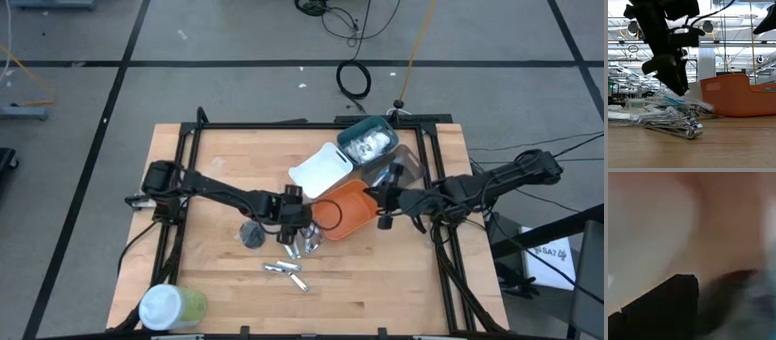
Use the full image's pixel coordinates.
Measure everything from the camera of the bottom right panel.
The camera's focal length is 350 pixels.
In this image, is the point at (690, 292) over 1.7 inches away from the camera?
A) No
B) Yes
Answer: B) Yes
What's the as-the-crow-flies distance from the point at (740, 198) to the point at (761, 219) in inches?
Answer: 0.6 inches
How far off is the point at (671, 241) from whoever took this picture?
A) 6.5 inches
B) 3.5 inches
Answer: A) 6.5 inches
How far is the point at (761, 219) from where the picture was taken?
A) 3.0 inches
B) 6.1 inches
C) 1.5 inches
Answer: B) 6.1 inches
Report the point-to-point distance between the point at (701, 287) and the point at (671, 241).
A) 1.1 inches
B) 0.7 inches
Answer: A) 1.1 inches
how far is it the point at (749, 316) to the point at (690, 292)
A) 2.6 inches
B) 4.0 inches
C) 6.2 inches
Answer: A) 2.6 inches
Tell me how far into the scene the point at (750, 181) sits, measured from the camera.
A) 2.8 inches
B) 0.6 inches
C) 1.3 inches
D) 6.2 inches
Answer: D) 6.2 inches
How far does the camera sit from the point at (749, 316)?
A) 3.9 inches
B) 6.1 inches
Answer: B) 6.1 inches
